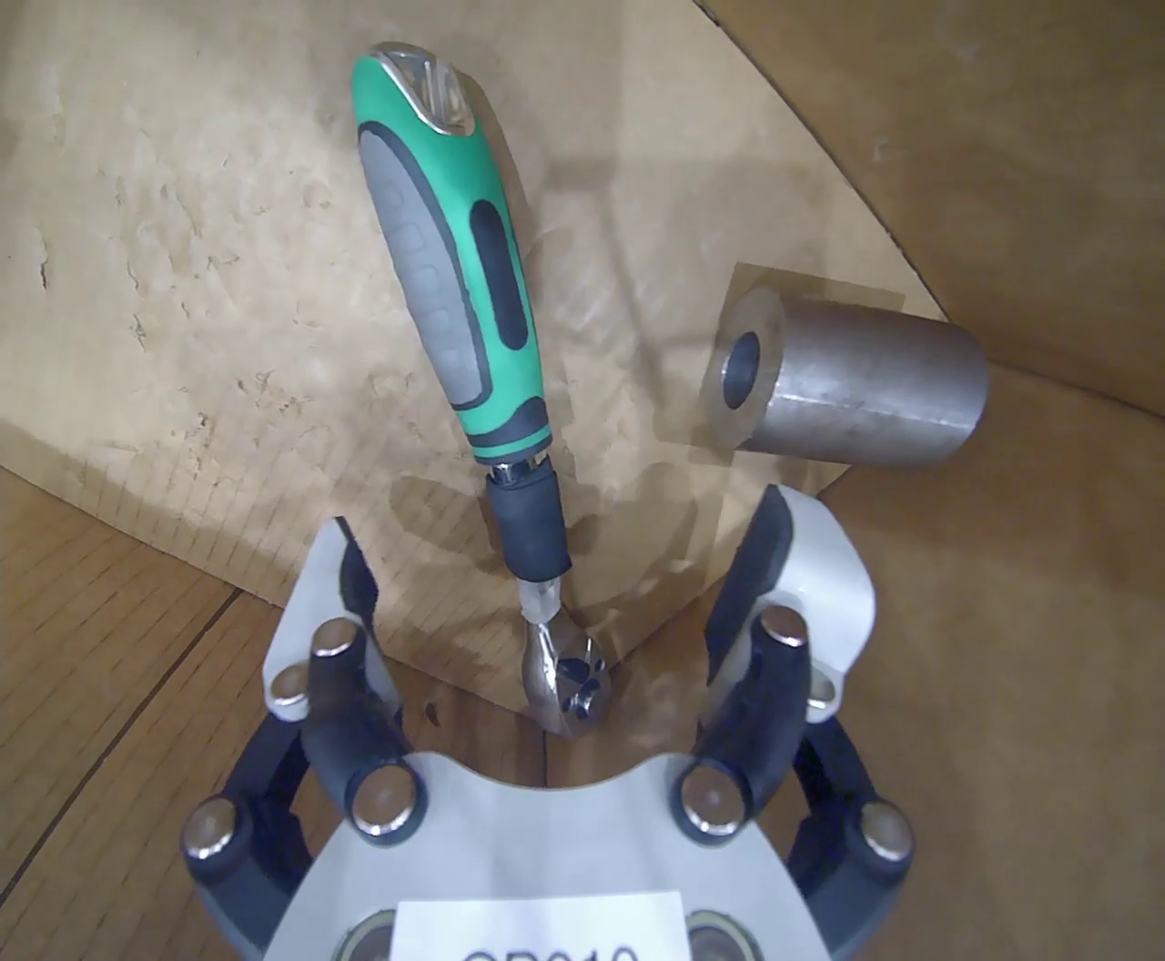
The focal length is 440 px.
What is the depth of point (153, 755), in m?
0.11
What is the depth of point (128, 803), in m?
0.10
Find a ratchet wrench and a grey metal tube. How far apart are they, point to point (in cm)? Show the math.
Ratchet wrench: at (453, 272), depth ≈ 8.9 cm
Grey metal tube: at (855, 393), depth ≈ 9.7 cm
Difference in the image plane ≈ 9.2 cm
Depth difference = 9.7 − 8.9 = 0.8 cm
Total distance = √(difference in the image plane² + depth difference²) = √(9.2² + 0.8²) = 9.2 cm
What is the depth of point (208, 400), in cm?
12.8
